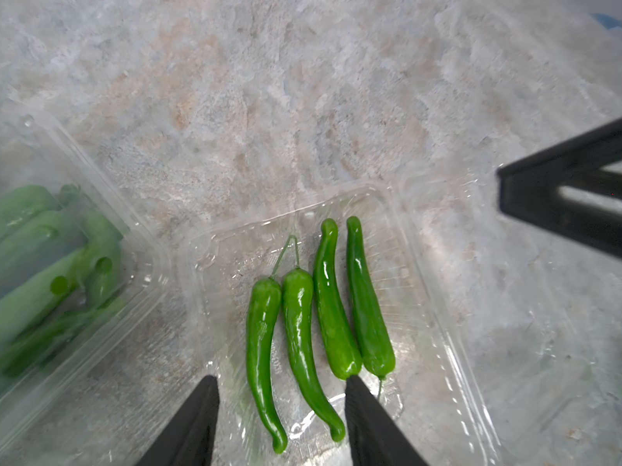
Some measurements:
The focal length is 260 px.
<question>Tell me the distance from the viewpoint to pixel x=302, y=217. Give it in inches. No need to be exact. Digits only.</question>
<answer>8</answer>
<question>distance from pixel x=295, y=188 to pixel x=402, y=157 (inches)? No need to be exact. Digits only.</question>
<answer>4</answer>
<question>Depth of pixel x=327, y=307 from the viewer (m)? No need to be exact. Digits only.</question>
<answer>0.18</answer>
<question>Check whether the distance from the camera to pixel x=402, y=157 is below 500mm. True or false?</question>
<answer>true</answer>
